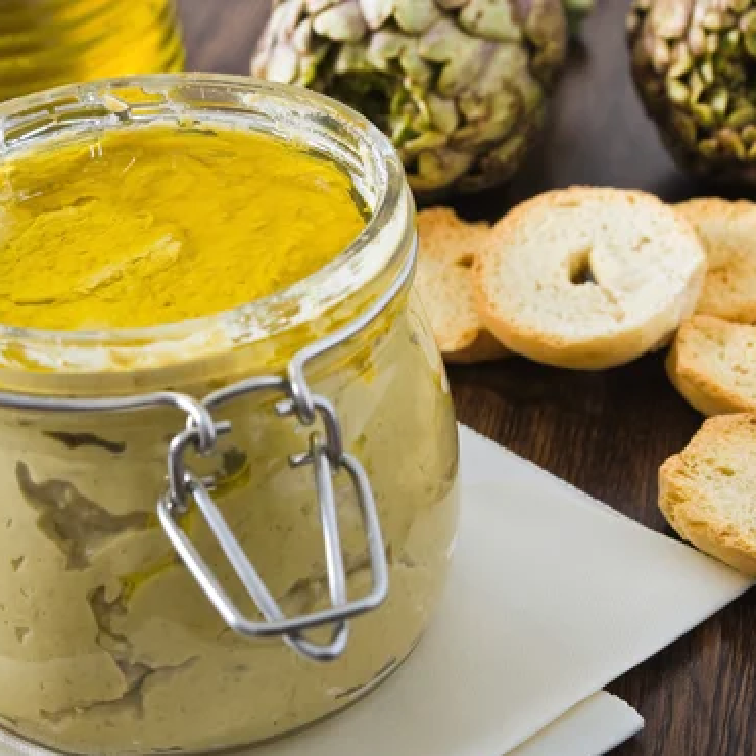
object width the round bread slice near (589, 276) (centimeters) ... 5
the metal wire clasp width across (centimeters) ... 3
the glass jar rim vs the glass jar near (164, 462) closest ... glass jar
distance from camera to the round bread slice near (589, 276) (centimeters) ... 56
